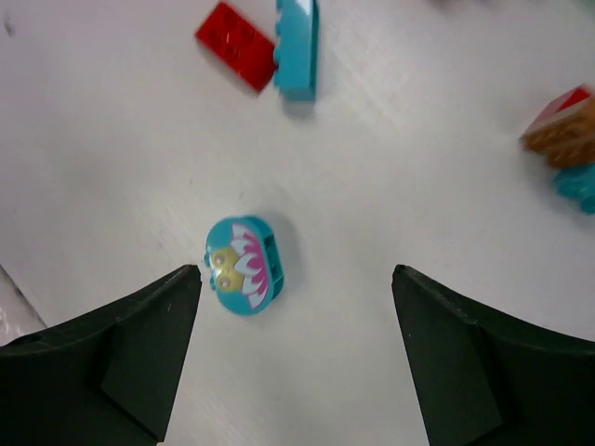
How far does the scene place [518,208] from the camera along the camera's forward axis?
0.227m

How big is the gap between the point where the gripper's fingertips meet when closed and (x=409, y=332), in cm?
4.9

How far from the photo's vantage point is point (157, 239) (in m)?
0.271

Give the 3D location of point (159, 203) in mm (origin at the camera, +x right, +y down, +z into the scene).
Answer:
(-100, -13, 270)

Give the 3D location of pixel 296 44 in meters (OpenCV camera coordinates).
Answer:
(0.001, -0.106, 0.217)

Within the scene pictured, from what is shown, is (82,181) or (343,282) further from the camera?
(82,181)

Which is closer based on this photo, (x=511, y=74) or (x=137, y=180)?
(x=511, y=74)

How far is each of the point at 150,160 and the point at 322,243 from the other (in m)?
0.141

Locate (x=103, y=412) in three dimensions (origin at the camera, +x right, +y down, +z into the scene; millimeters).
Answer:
(-41, 41, 78)

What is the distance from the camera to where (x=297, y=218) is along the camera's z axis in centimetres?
25.2

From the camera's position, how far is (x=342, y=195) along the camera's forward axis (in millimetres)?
246

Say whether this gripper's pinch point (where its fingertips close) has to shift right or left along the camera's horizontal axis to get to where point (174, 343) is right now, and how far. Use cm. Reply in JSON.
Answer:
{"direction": "left", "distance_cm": 4.0}

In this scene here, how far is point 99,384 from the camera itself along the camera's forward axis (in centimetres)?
7.7

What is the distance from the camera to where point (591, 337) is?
0.222 meters

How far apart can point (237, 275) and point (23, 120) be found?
0.222 metres

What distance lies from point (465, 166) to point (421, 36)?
88 mm

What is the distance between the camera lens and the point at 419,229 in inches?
9.37

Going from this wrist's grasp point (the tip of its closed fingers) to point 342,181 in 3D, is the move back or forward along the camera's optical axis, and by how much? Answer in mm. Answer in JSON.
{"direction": "forward", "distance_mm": 97}

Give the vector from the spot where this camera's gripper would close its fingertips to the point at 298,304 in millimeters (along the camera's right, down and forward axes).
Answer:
(3, 37, 105)

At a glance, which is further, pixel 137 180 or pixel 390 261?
pixel 137 180

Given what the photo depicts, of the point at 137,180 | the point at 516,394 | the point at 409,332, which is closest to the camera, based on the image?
the point at 516,394

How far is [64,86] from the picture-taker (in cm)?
28.1

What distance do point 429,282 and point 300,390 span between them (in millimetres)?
174

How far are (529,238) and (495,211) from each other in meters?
0.026

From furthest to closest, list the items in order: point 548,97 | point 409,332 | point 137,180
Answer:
1. point 137,180
2. point 548,97
3. point 409,332

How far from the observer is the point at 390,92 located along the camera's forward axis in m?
0.238

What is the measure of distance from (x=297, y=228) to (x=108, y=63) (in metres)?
0.190
